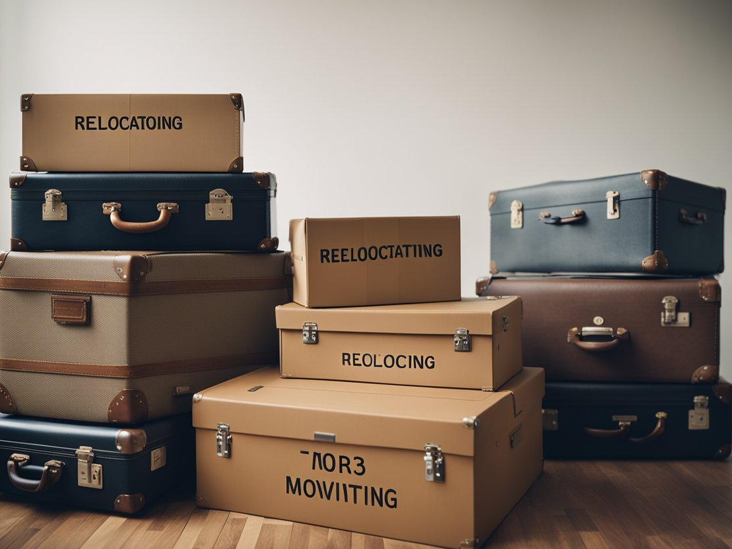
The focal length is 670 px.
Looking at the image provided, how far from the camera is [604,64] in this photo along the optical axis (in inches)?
123

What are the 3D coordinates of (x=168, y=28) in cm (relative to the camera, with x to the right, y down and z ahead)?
(-95, -119, 321)

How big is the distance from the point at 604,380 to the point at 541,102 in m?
1.46

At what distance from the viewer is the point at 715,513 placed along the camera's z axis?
5.87 ft

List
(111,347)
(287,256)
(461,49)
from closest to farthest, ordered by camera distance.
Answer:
(111,347) < (287,256) < (461,49)

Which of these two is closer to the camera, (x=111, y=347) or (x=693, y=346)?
(x=111, y=347)

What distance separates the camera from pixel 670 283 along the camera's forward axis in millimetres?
2258

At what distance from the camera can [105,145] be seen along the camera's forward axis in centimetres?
208

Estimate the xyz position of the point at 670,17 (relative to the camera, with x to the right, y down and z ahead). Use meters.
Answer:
(1.42, -1.20, 3.10)

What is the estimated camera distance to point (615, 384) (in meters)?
2.28

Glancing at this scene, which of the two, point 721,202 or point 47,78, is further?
point 47,78

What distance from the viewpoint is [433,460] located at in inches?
62.2

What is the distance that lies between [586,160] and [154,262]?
2.12 metres

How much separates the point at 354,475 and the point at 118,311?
79cm

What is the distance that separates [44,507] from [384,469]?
3.26ft

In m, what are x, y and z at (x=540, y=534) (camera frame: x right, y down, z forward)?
(0.44, 0.65, 1.67)

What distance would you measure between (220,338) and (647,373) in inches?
56.4

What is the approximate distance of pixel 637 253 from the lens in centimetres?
225

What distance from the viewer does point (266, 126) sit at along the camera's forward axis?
3.22 meters

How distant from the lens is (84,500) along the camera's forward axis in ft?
6.02

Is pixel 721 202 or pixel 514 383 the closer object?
pixel 514 383

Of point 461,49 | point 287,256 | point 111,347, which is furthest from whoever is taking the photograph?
point 461,49

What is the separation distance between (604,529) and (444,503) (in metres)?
0.45
